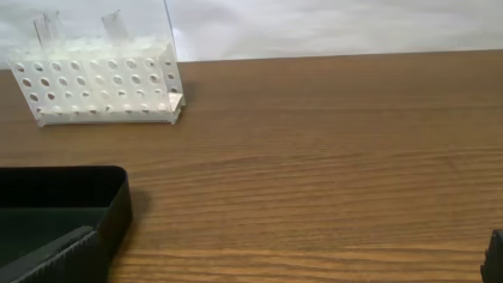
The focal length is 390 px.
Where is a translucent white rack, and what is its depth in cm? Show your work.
Pixel: (89, 79)
Endpoints: (12, 71), (176, 66)
Apparent size = √((176 - 12)² + (71 - 66)²) = 164 px
True size ≈ 18.9 cm
Distance from the camera = focal length · true size / apparent size = 390 · 18.9 / 164 = 44.9 cm
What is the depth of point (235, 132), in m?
0.453
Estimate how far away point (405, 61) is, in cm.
59.0
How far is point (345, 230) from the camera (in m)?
0.320
